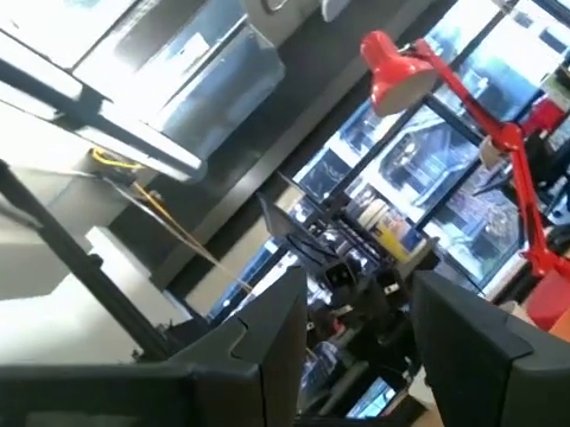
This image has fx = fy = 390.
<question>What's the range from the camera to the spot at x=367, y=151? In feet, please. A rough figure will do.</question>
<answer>13 feet</answer>
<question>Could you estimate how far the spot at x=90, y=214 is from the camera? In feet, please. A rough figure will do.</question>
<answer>12 feet</answer>
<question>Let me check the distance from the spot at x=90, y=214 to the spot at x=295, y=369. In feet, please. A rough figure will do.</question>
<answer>13 feet</answer>
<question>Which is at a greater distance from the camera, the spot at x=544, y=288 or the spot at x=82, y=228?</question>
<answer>the spot at x=82, y=228</answer>
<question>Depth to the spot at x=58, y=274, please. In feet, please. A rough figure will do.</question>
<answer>8 feet</answer>
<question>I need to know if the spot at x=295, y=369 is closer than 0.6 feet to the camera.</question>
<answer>yes</answer>
